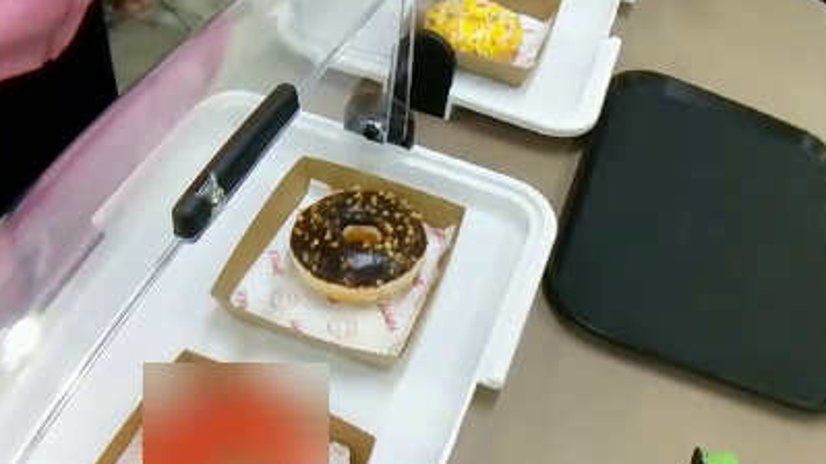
Operator: To slide the lid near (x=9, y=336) toward the centre of the photo, which side of it should you push on, left or right?
Robot: left
Operator: Leaving out the nearer of the donut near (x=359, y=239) and the lid to the camera, is the donut the one left?
Robot: yes
Operator: If the items were numbered upward starting from the bottom of the picture, which of the donut or the lid gets the larger number?
Robot: the donut
Operator: An instruction says 'move ___ from the lid to reach the donut' in the camera's view. Which word would make it wrong, left or right?
Robot: left
Operator: Looking at this photo directly, which side of the picture is the black tray near (x=704, y=245) on, right or left?
Robot: right
